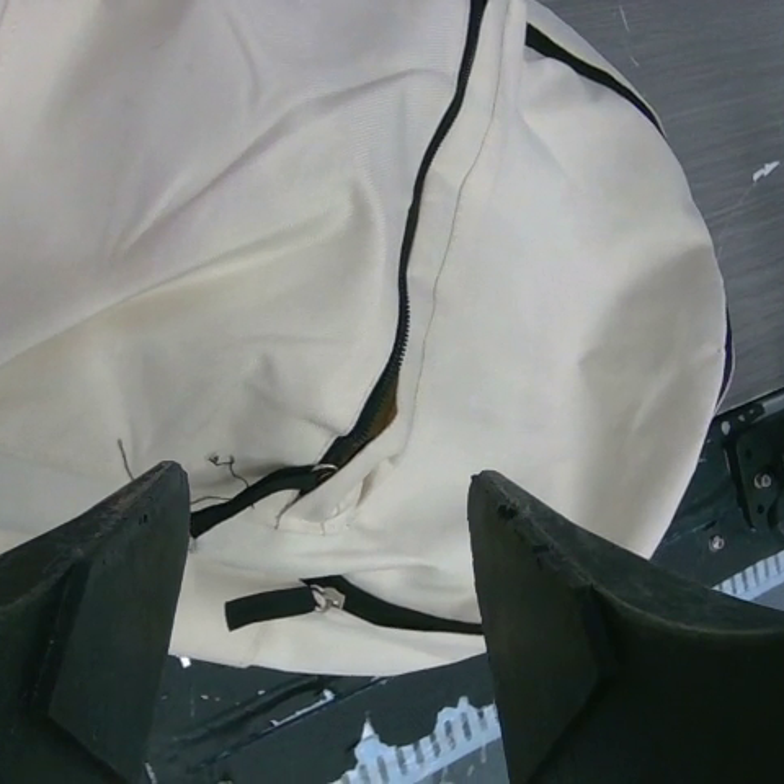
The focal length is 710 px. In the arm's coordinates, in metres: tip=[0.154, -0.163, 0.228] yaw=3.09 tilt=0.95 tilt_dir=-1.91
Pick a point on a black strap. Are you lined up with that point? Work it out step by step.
Black strap: pixel (288, 603)
Where the gripper would land if lowered vertically: (226, 457)
Gap right in the image ≈ 0.032 m
Gap up in the image ≈ -0.059 m
Image right, in the arm's axes = (cos(yaw), sin(yaw)) = (cos(3.09), sin(3.09)) = (-0.999, 0.052)
Image up, in the arm's axes = (-sin(yaw), cos(yaw)) = (-0.052, -0.999)
Move = gap right × image right + gap up × image up = 0.032 × (-0.999, 0.052) + (-0.059) × (-0.052, -0.999) = (-0.029, 0.061) m
Target = tip + move = (0.154, -0.163) + (-0.029, 0.061) = (0.125, -0.102) m
Length of the move = √((-0.029)² + 0.061²) = 0.068 m
Lined up (within 0.02 m)? 0.068 ≥ 0.02, so no
